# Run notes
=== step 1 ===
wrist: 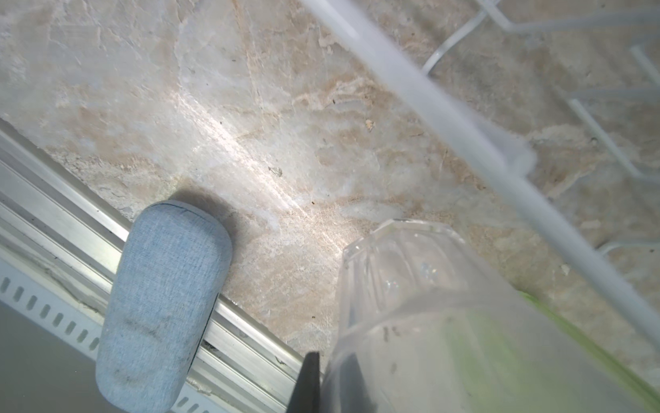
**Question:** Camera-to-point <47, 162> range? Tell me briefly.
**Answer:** Estimated at 17.4 centimeters.

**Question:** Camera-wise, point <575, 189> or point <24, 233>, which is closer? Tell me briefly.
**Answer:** Point <575, 189> sits closer.

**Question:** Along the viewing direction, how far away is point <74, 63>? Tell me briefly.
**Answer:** The camera is 15.3 centimeters from point <74, 63>.

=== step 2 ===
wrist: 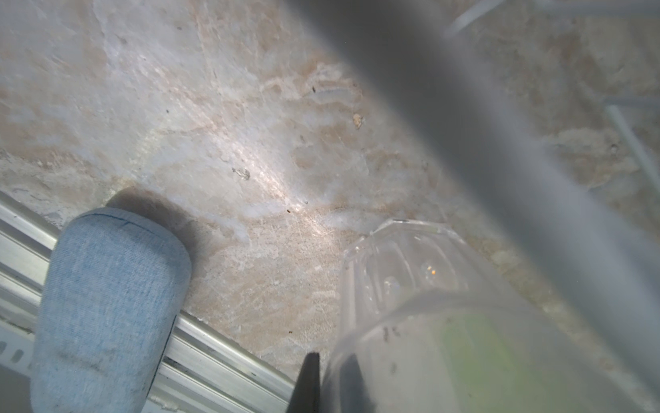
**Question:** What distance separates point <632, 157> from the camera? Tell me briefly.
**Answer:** 12.8 centimeters or so.

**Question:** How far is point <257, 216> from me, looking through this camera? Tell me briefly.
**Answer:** Roughly 14.3 centimeters.

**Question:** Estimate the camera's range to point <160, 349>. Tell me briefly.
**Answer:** 14.6 centimeters or so.

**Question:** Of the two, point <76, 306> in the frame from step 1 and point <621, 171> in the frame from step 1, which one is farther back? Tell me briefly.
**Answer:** Point <76, 306> in the frame from step 1 is further away.

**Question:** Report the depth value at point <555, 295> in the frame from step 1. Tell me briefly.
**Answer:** I'd estimate 17.8 centimeters.

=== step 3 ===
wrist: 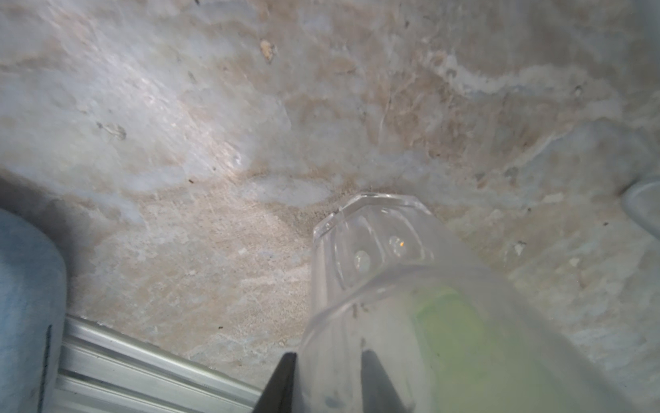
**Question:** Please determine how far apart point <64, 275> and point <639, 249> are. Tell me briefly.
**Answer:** My estimate is 29.5 centimeters.

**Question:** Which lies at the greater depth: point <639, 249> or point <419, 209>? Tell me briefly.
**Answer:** Point <639, 249> is farther.

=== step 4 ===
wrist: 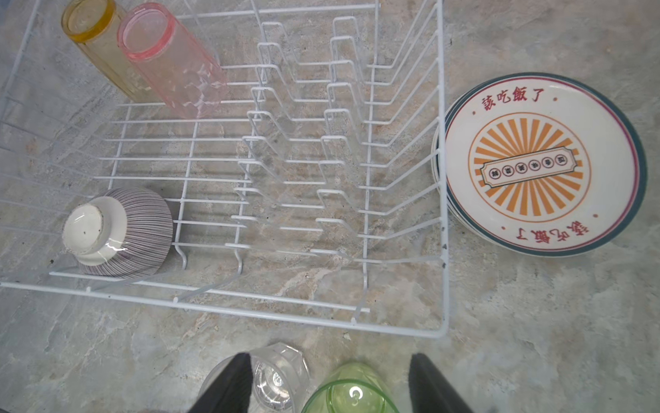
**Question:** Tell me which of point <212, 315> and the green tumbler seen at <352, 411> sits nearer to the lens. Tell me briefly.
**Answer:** Looks like the green tumbler seen at <352, 411>.

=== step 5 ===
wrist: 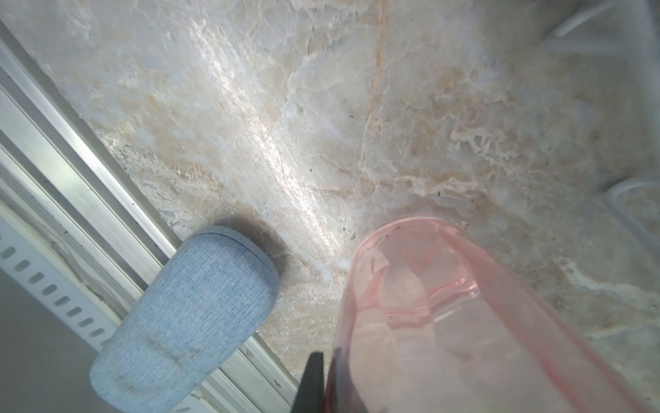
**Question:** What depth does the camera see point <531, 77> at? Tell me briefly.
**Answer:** About 11.4 centimeters from the camera.

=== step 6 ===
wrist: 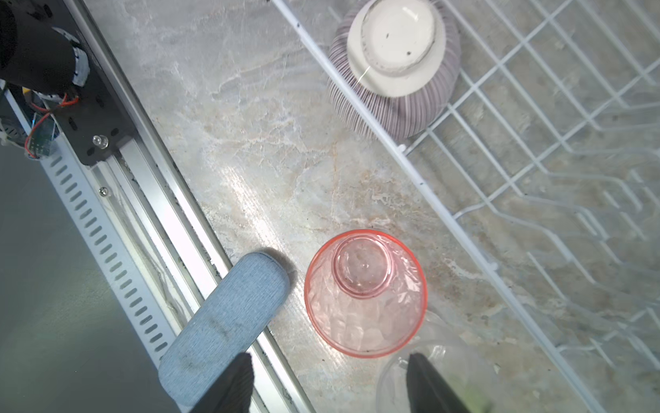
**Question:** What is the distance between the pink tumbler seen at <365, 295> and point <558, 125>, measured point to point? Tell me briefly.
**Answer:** Straight line: 23.4 centimeters.

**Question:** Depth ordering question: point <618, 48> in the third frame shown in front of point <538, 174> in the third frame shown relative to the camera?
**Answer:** yes

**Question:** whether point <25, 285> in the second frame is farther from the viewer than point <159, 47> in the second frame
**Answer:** yes

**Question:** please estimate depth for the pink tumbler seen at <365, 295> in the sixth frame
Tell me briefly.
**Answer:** It's 26.8 centimeters away.

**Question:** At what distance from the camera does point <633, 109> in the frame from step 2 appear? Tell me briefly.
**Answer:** It's roughly 12.0 centimeters from the lens.

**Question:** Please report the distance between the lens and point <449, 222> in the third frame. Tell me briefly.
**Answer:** About 13.3 centimeters.

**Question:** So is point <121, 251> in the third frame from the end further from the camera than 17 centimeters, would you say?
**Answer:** yes

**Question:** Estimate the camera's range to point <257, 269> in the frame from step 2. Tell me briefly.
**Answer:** Roughly 15.7 centimeters.

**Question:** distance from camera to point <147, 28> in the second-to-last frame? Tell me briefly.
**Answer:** 12.1 centimeters from the camera.

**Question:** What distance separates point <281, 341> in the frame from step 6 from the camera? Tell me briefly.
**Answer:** Roughly 28.2 centimeters from the viewpoint.

